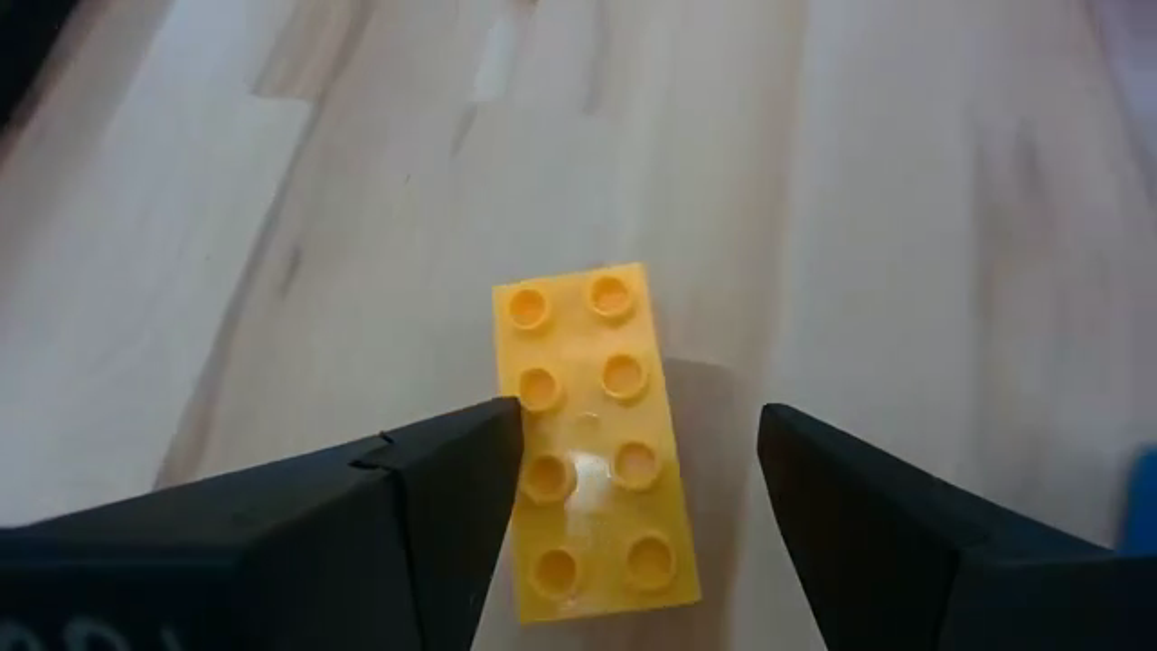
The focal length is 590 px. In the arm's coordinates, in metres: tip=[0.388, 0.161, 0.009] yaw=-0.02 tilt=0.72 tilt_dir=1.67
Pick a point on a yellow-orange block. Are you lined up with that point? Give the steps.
Yellow-orange block: pixel (595, 434)
Where the gripper would land if it went straight down: (638, 433)
Error right in the picture: about -0.007 m
Error up in the picture: about -0.001 m
Picture right, in the arm's axes = (cos(yaw), sin(yaw)) = (cos(-0.02), sin(-0.02)) = (1.000, -0.020)
Picture up, in the arm's axes = (-sin(yaw), cos(yaw)) = (0.020, 1.000)
Move = error right * picture right + error up * picture up = -0.007 * (1.000, -0.020) + (-0.001) * (0.020, 1.000) = (-0.007, -0.001) m
New position = tip + move = (0.388, 0.161) + (-0.007, -0.001) = (0.381, 0.160) m
Length of the move = sqrt((-0.007)^2 + (-0.001)^2) = 0.007 m
Lined up (within 0.02 m)? 0.007 < 0.02, so yes
